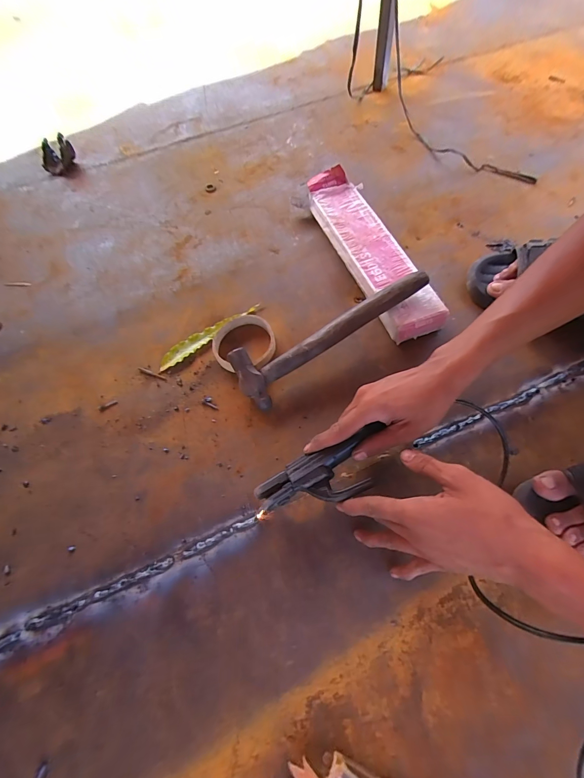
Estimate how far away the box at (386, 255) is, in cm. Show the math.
Edges: (315, 176), (427, 334)
True span ≈ 30.9 cm
Apparent span = √((427 − 315)² + (334 − 176)²) = 194 px
Focal length ≈ 340 px
Depth = focal length × true span / apparent span = 340 × 30.9 / 194 = 54.2 cm
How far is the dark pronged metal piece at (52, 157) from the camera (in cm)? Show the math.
Edges: (58, 132), (58, 176)
True span ≈ 8.8 cm
Apparent span = 176 − 132 = 44 px
Depth = focal length × true span / apparent span = 340 × 8.8 / 44 = 68.0 cm
